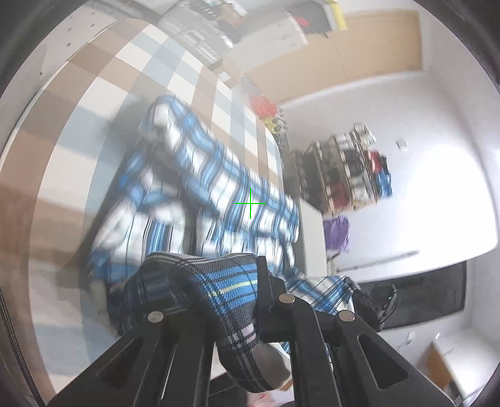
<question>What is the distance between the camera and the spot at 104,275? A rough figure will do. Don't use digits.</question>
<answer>fifteen centimetres</answer>
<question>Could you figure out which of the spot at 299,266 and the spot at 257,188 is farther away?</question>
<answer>the spot at 299,266</answer>
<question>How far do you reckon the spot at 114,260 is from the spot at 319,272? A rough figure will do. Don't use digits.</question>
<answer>eighty centimetres</answer>
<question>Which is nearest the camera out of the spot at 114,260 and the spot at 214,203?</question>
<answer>the spot at 114,260</answer>
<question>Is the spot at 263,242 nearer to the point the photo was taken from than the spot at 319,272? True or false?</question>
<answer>true</answer>
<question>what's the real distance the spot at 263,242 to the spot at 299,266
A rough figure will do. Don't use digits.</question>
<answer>thirty-one centimetres</answer>
